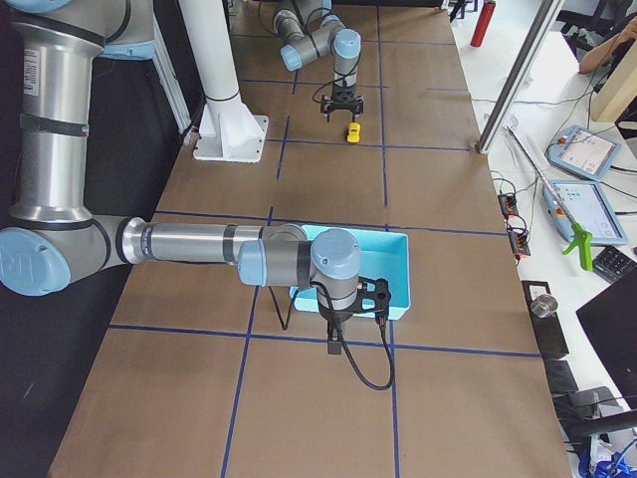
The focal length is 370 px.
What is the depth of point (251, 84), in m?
1.70
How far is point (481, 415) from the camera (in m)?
0.91
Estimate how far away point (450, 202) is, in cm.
130.3
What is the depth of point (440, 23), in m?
2.05
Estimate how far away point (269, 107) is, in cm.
160.9
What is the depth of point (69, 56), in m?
0.54
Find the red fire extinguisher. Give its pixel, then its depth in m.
(484, 18), 1.985 m
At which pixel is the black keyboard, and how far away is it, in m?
(611, 264), 1.254 m
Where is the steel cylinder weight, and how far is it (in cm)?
(543, 306), 108.4 cm
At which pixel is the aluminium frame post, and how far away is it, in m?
(509, 102), 1.244 m
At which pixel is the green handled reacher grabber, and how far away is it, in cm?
(582, 238), 123.2 cm
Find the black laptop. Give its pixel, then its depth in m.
(609, 320), 0.903 m
